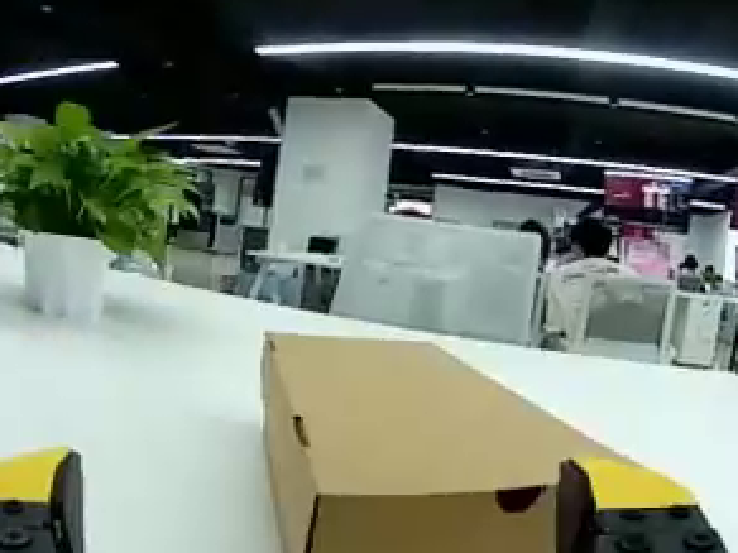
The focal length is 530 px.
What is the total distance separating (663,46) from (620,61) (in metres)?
0.373

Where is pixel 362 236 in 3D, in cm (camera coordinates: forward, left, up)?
(126.6, 1.4, 9.6)

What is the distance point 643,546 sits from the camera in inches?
2.89

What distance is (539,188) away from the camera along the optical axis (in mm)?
4969

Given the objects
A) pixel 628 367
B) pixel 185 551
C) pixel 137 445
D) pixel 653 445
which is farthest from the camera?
pixel 628 367

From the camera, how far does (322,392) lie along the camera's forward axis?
0.963 ft

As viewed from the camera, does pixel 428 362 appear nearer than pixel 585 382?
Yes

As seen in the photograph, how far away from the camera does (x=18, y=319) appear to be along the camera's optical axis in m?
0.637

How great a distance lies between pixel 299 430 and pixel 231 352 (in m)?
0.516

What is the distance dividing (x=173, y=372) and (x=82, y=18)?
4214mm

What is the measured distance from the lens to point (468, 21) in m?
3.367

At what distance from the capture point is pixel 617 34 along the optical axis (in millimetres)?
3148

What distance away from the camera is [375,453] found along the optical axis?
8.42 inches

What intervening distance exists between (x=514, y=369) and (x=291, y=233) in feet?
13.299

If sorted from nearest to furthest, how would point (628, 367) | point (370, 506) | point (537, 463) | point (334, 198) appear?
1. point (370, 506)
2. point (537, 463)
3. point (628, 367)
4. point (334, 198)

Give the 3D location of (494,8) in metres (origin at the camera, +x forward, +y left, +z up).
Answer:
(3.151, -0.879, 1.745)

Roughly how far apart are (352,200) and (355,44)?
4.753 feet

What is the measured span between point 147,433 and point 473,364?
0.567m

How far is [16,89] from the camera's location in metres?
4.234

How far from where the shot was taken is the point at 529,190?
498.1 cm

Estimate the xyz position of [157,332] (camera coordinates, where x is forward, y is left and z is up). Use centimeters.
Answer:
(75.4, 31.4, -8.8)

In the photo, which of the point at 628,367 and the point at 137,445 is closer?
the point at 137,445

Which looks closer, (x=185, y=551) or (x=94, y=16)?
(x=185, y=551)
